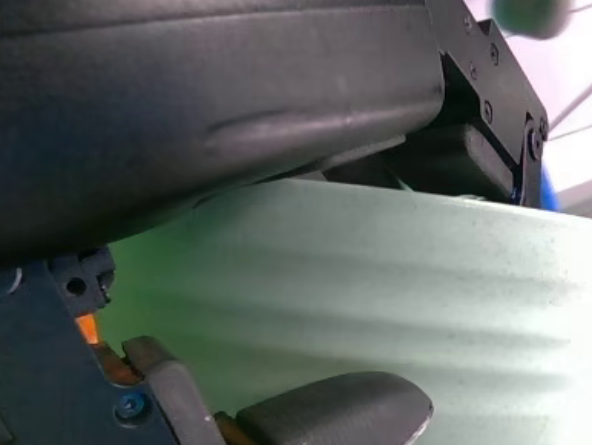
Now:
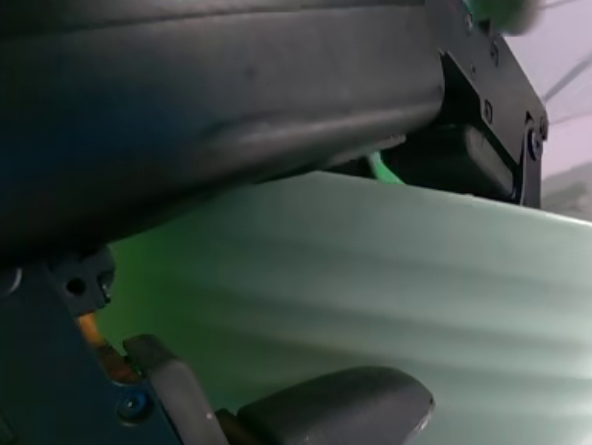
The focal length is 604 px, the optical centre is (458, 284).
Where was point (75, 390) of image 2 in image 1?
on the gripper
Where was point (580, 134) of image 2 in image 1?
out of view
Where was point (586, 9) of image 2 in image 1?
out of view
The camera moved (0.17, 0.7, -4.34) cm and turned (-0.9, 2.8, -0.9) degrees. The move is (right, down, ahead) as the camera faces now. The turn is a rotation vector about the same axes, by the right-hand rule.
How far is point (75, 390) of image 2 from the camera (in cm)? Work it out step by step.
Same point in image 1: it moves with the camera, so can't triangulate
Depth by eye: about 6.1 cm
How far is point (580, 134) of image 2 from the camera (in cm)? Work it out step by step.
Same point in image 1: out of view, so can't triangulate
Depth by eye: about 189.6 cm
